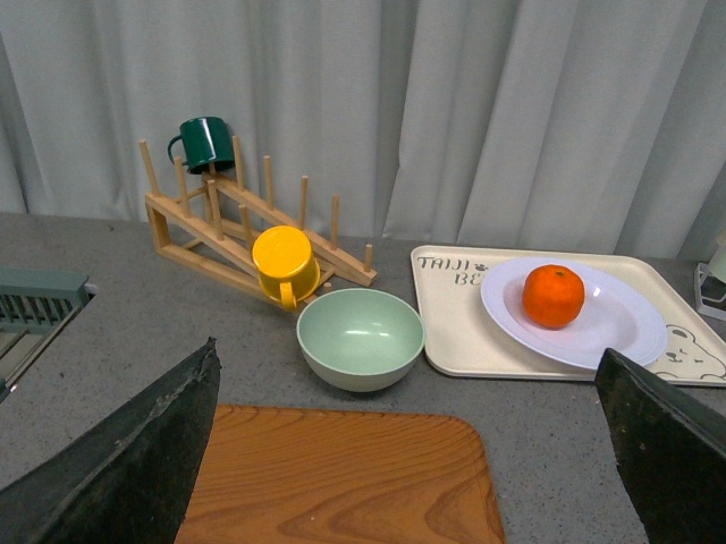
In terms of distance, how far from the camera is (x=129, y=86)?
647 millimetres

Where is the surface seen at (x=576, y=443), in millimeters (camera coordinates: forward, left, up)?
(437, -209, -160)

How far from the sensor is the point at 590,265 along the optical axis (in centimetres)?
72.9

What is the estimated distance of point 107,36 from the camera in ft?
2.041

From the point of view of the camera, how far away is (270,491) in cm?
36.8

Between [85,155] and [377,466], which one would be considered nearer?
[377,466]

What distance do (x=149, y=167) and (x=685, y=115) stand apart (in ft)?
2.496

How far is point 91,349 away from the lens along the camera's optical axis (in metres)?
0.511

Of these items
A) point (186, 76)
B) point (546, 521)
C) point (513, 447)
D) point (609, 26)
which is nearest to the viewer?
point (546, 521)

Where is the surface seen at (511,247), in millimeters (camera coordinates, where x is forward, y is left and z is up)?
(759, -250, 53)

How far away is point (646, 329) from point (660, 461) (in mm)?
580

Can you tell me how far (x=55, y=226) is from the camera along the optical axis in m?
0.739

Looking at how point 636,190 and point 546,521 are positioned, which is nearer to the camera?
point 546,521

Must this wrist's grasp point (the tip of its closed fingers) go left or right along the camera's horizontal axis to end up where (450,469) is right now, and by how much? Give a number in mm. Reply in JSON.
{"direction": "right", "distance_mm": 68}

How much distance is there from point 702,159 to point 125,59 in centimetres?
85.3

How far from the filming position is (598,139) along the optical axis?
65.6cm

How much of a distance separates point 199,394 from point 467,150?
0.665 metres

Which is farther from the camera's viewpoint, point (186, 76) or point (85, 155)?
point (85, 155)

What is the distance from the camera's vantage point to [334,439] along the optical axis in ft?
1.359

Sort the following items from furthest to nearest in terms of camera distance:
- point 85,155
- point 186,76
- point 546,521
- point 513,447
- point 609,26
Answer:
point 85,155, point 186,76, point 609,26, point 513,447, point 546,521

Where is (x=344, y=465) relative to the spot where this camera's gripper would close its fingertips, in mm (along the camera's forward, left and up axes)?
(291, 26, -143)

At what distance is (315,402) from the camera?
1.512 ft

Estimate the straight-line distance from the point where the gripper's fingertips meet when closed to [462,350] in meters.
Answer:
0.456

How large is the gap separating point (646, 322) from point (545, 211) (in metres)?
0.230

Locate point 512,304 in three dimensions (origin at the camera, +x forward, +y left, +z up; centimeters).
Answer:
(60.8, -20.2, -3.4)

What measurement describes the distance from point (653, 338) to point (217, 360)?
600 mm

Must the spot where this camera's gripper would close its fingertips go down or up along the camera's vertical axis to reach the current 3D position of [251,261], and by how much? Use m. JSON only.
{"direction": "up", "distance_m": 0.041}
